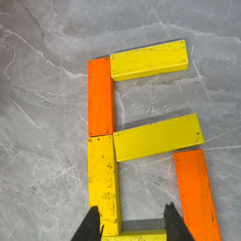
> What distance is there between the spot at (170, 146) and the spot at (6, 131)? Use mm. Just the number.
217
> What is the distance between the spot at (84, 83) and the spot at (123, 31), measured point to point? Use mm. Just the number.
82
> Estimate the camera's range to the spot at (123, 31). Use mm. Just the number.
246
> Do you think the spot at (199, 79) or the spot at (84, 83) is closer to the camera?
spot at (199, 79)
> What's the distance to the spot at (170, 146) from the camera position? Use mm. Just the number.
186
